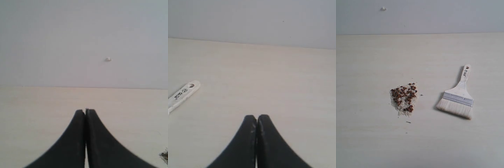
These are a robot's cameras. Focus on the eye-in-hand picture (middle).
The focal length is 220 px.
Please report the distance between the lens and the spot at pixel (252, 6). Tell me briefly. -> The spot at pixel (252, 6) sits 60.9 centimetres from the camera.
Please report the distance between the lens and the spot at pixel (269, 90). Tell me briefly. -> The spot at pixel (269, 90) sits 48.3 centimetres from the camera.
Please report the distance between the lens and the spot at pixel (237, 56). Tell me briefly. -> The spot at pixel (237, 56) sits 60.2 centimetres from the camera.
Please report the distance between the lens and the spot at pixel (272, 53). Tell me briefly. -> The spot at pixel (272, 53) sits 63.2 centimetres from the camera.
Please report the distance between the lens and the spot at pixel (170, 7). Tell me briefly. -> The spot at pixel (170, 7) sits 61.6 centimetres from the camera.
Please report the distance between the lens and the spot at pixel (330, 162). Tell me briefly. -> The spot at pixel (330, 162) sits 34.3 centimetres from the camera.
